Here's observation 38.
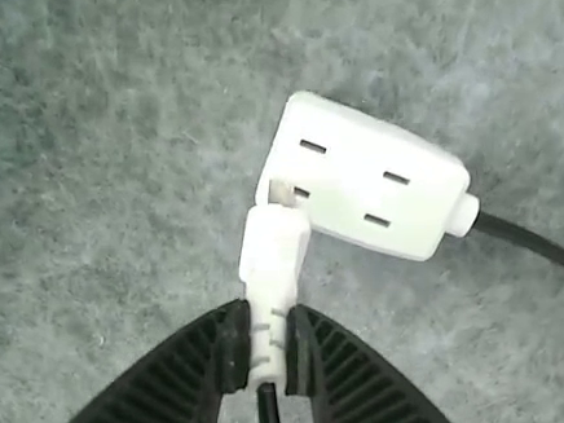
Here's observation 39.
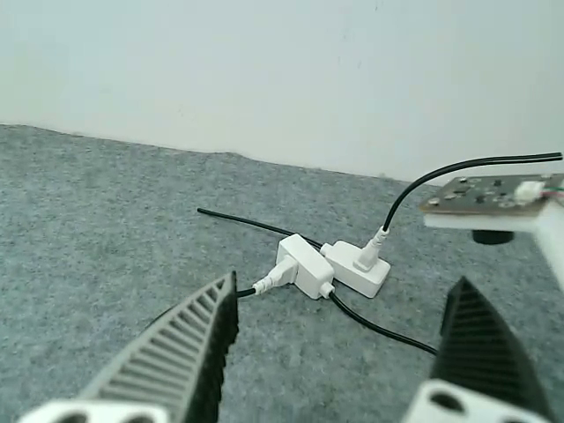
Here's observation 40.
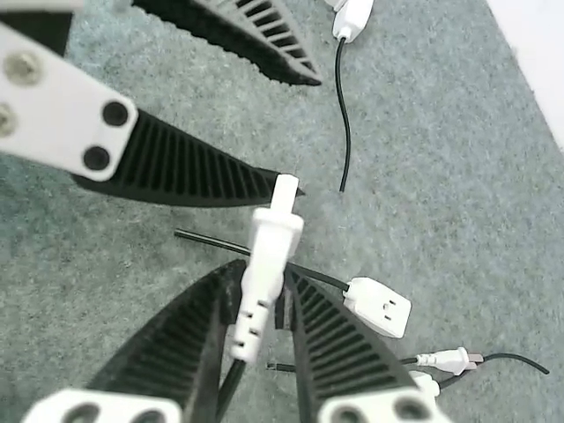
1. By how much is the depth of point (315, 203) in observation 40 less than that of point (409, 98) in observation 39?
124 millimetres
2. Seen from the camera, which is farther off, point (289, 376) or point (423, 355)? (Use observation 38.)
point (423, 355)
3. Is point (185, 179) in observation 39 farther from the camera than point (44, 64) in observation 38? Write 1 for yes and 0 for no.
1
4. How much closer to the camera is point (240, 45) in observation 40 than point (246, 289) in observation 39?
191 millimetres
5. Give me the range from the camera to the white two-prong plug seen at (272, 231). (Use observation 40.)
approximately 108 millimetres
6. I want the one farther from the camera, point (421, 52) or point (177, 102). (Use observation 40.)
point (421, 52)
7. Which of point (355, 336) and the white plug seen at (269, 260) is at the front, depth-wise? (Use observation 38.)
point (355, 336)
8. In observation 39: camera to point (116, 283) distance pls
approximately 305 millimetres
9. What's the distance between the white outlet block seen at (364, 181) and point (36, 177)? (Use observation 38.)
approximately 91 millimetres
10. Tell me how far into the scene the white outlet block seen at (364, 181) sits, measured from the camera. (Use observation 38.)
approximately 147 millimetres
